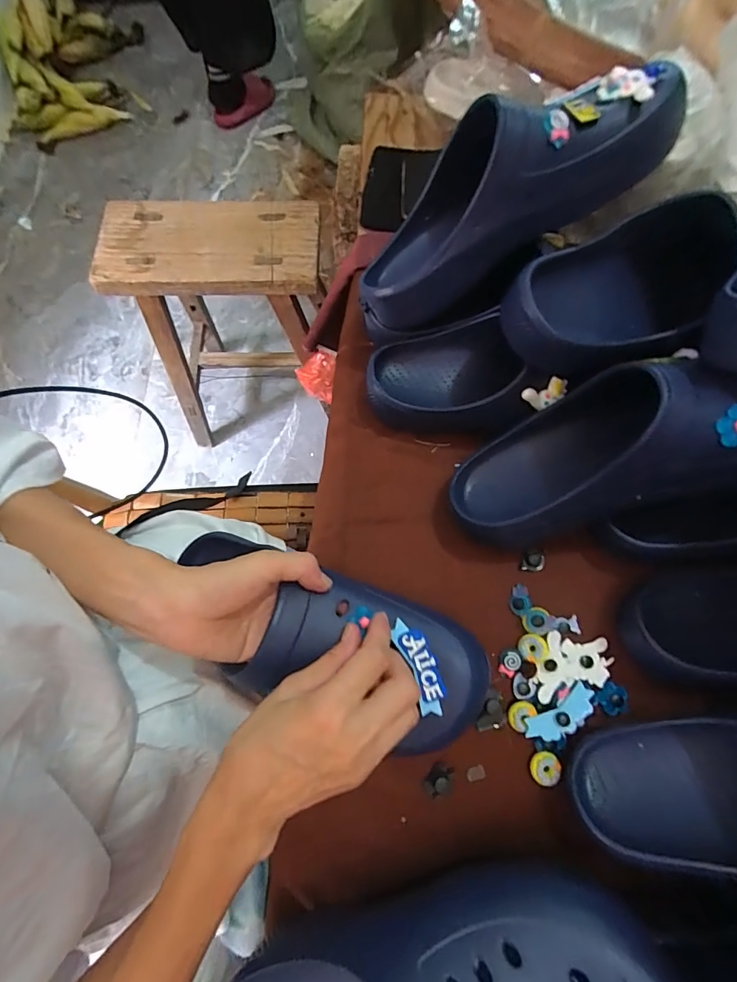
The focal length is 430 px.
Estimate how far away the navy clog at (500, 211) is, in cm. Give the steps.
Edge pixels: (361, 295), (681, 69)
Real span ≈ 31.7 cm
Span in pixels = √((681 − 361)² + (295 − 69)²) = 392 px
Depth = focal length × real span / span in pixels = 430 × 31.7 / 392 = 34.8 cm
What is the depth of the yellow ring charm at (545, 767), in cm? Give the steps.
Edge pixels: (545, 750), (545, 788)
Real span ≈ 3.0 cm
Span in pixels = 788 − 750 = 38 px
Depth = focal length × real span / span in pixels = 430 × 3.0 / 38 = 33.9 cm
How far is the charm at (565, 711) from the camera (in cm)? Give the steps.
Edge pixels: (527, 738), (595, 692)
Real span ≈ 6.6 cm
Span in pixels = √((595 − 527)² + (738 − 692)²) = 82 px
Depth = focal length × real span / span in pixels = 430 × 6.6 / 82 = 34.6 cm
